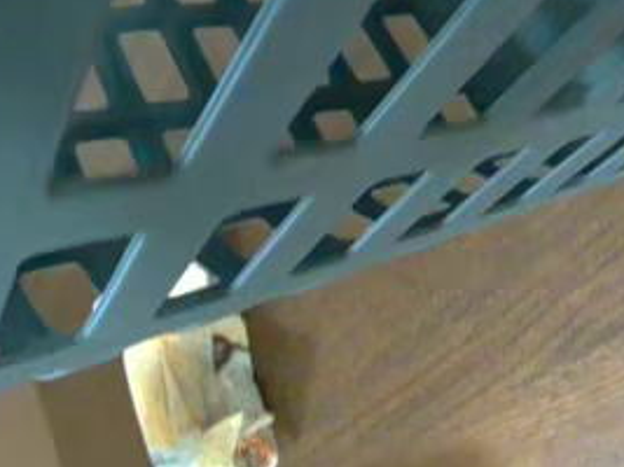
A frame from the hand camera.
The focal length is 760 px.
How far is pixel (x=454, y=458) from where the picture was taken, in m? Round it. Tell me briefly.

The distance between the lens and pixel (x=454, y=458) is 0.33 m.

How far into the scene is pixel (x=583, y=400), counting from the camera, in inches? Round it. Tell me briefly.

From the viewpoint of this photo, pixel (x=583, y=400) is 11 in away.

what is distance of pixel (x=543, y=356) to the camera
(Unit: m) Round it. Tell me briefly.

The distance between the lens and pixel (x=543, y=356) is 0.29 m.

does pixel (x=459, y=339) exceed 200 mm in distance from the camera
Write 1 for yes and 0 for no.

1

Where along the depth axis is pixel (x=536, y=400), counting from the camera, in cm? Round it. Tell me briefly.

The depth of pixel (x=536, y=400) is 29 cm.

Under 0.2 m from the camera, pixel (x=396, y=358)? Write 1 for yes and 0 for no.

0

